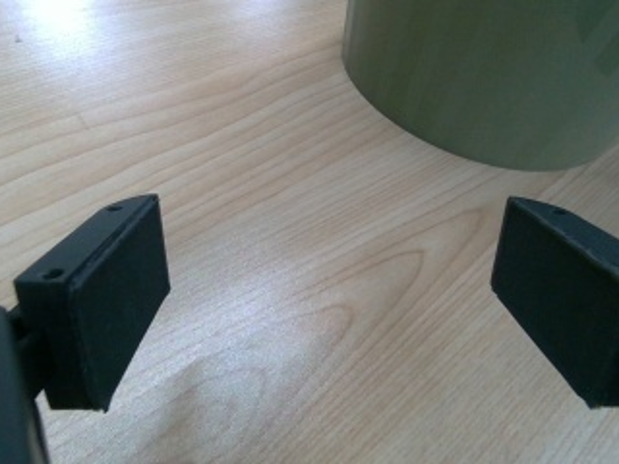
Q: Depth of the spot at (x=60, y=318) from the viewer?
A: 0.066 meters.
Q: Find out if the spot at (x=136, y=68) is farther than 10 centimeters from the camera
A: Yes.
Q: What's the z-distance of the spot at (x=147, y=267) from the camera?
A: 0.092 meters.
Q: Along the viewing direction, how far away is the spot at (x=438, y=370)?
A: 0.137 meters.
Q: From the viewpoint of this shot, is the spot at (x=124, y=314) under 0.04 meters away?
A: No.
